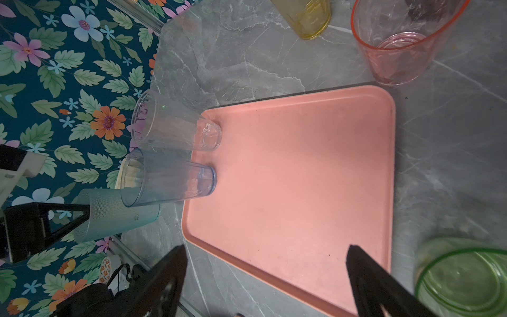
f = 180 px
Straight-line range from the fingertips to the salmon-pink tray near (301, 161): 7.6 inches.
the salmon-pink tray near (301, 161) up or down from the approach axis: Down.
